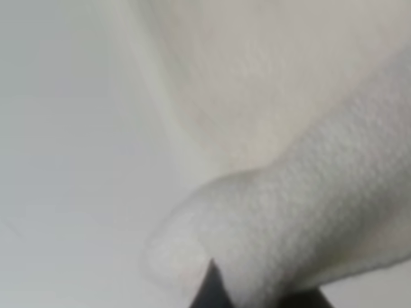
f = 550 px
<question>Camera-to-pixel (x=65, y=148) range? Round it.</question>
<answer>It's about 29 cm away.</answer>
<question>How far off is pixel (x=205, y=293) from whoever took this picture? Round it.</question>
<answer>About 10 cm.</answer>
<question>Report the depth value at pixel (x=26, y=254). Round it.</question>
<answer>29 cm or so.</answer>
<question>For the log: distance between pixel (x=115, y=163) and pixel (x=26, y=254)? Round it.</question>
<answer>Roughly 7 cm in a straight line.</answer>
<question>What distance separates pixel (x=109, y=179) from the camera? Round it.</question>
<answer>28 cm or so.</answer>
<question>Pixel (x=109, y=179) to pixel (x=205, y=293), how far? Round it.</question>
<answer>My estimate is 19 cm.</answer>
